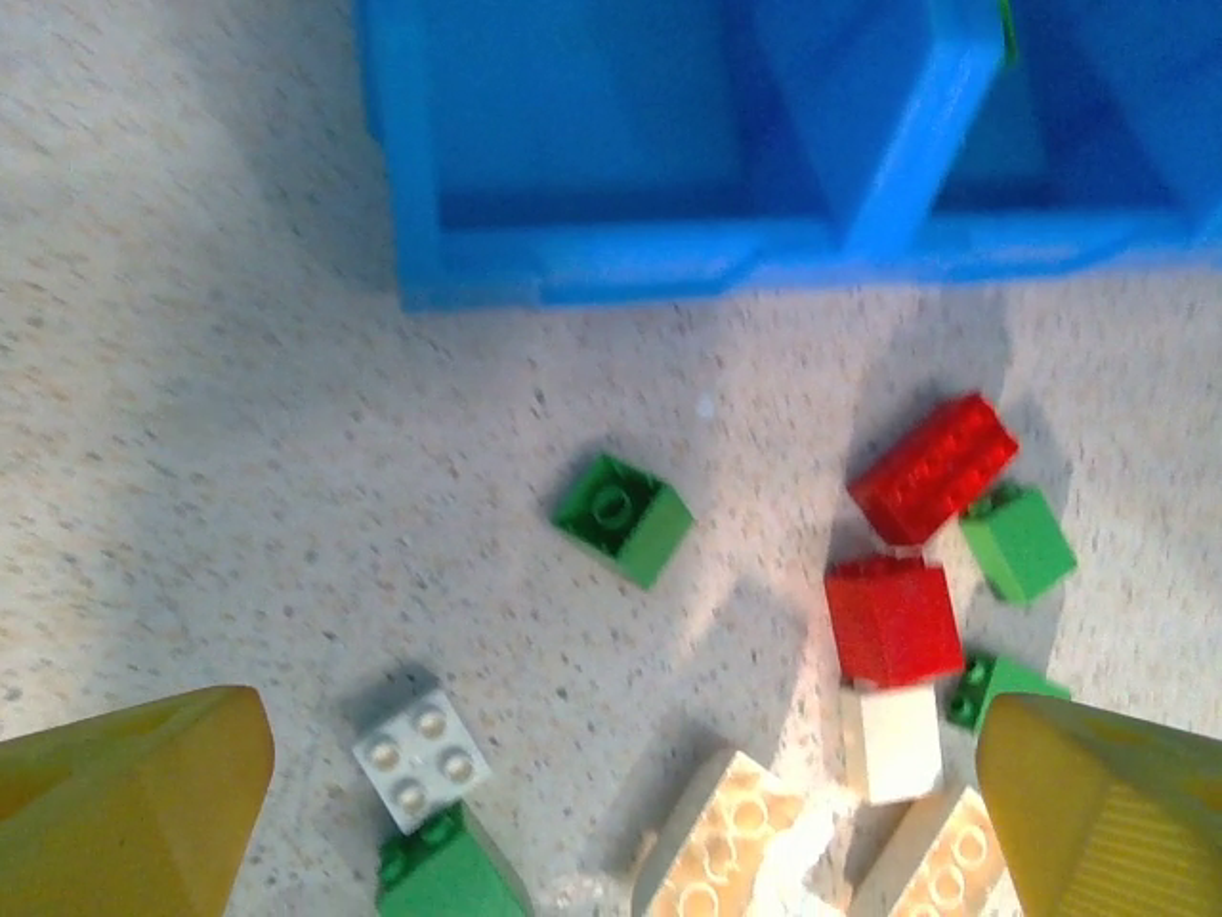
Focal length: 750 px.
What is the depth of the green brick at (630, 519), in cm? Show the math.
True size ≈ 4.1 cm
Opposite edges: (576, 483), (675, 549)
Size in pixels = √((675 − 576)² + (549 − 483)²) = 119 px
Distance from the camera = focal length × true size / size in pixels = 750 × 4.1 / 119 = 25.8 cm
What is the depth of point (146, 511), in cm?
23.4
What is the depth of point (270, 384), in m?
0.248
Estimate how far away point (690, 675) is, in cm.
27.1
